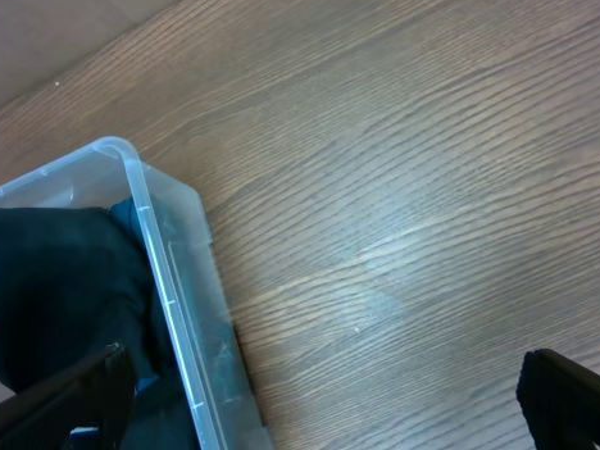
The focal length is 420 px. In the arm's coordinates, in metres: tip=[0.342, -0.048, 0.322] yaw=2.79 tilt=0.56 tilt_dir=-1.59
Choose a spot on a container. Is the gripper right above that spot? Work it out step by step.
Container: pixel (101, 175)
Where the gripper would land: (395, 283)
Offset right in the picture ≈ -0.265 m
Offset up in the picture ≈ 0.101 m
Picture right, in the arm's axes = (cos(yaw), sin(yaw)) = (cos(2.79), sin(2.79)) = (-0.939, 0.344)
Picture up, in the arm's axes = (-sin(yaw), cos(yaw)) = (-0.344, -0.939)
Move = offset right × picture right + offset up × picture up = -0.265 × (-0.939, 0.344) + 0.101 × (-0.344, -0.939) = (0.214, -0.186) m
Target = tip + move = (0.342, -0.048) + (0.214, -0.186) = (0.556, -0.234) m
Distance to move = √(0.214² + (-0.186)²) = 0.284 m
Lined up (within 0.02 m)? 0.284 ≥ 0.02, so no
